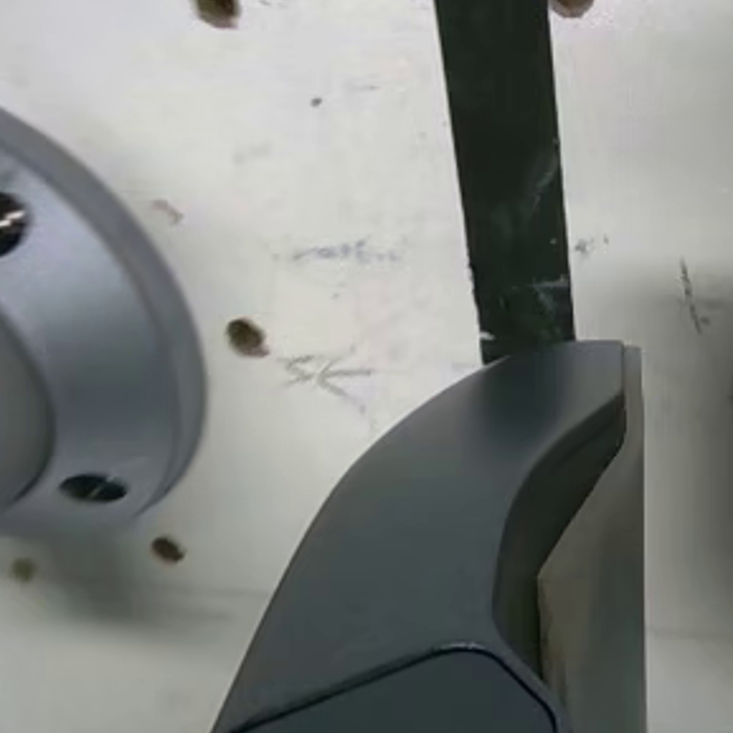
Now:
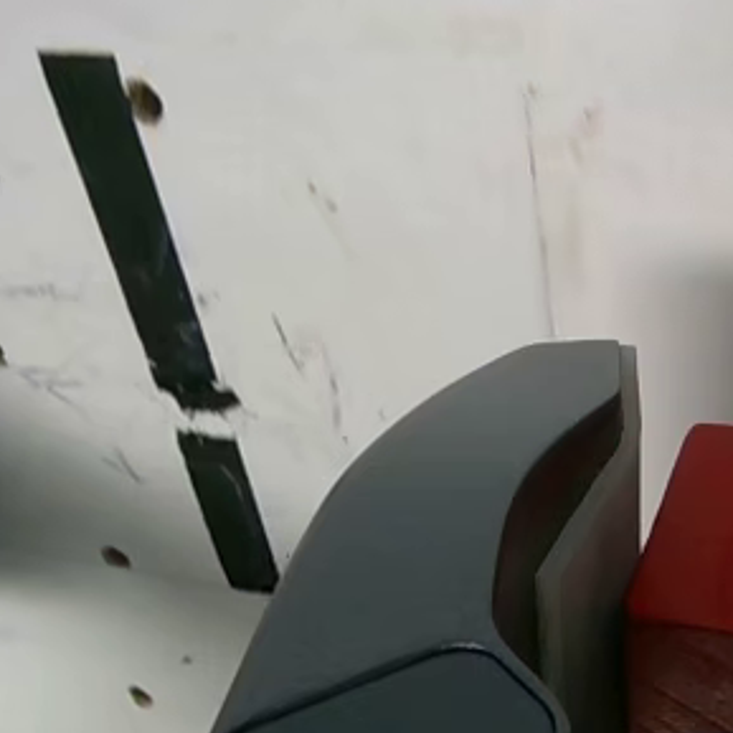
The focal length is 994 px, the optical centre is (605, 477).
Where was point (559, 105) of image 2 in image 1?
out of view
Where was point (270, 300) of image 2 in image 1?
[682, 241]
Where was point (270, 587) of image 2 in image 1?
hidden
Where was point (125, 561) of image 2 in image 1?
hidden
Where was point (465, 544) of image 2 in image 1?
on the gripper
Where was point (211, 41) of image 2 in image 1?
out of view
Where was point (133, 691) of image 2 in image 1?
out of view
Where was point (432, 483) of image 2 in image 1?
on the gripper
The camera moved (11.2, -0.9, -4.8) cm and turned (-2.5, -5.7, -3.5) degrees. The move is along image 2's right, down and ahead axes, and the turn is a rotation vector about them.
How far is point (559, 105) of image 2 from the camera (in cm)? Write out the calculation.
In image 1: out of view, so can't triangulate
Estimated depth ~ 18.0 cm
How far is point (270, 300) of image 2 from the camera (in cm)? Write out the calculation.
In image 1: (682, 241)
Lens distortion: small
With the camera's turn undone = (682, 241) rotated by (2.5, 5.7, 3.5) degrees = (800, 199)
Disparity in x = 800 - 270 = 530 px
Pixels from centre = 800 - 605 = 195 px
Depth = (focal length * move right - pixels from centre * move ahead) / disparity = (994 * 11.2 - 195 * (-4.8)) / 530 = (11132.8 - (-936)) / 530 = 12068.8 / 530 = 22.8 cm
